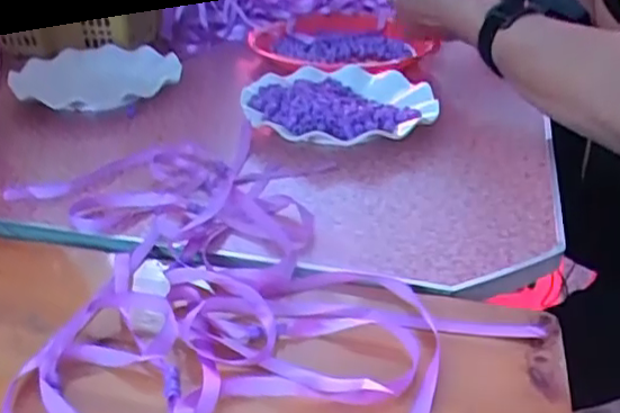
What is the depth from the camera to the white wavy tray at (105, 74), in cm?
77.4
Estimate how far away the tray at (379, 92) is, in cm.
67.5
